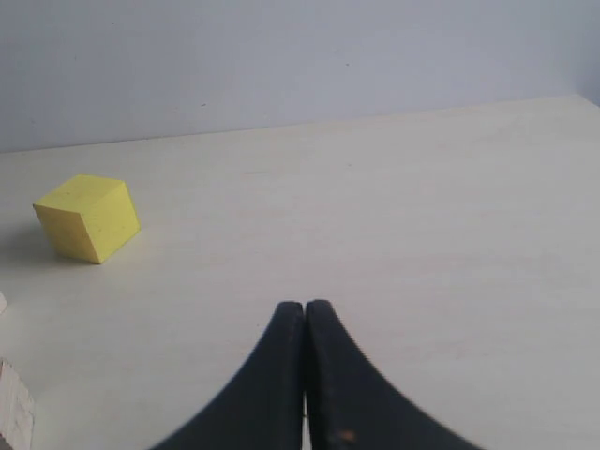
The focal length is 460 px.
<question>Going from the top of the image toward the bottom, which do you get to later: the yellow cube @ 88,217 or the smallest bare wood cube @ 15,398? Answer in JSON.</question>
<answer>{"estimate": "the smallest bare wood cube"}</answer>
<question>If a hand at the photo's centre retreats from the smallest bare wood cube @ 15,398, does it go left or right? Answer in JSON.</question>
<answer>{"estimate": "right"}</answer>
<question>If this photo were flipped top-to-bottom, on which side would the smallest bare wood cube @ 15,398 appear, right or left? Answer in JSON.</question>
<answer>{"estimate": "left"}</answer>
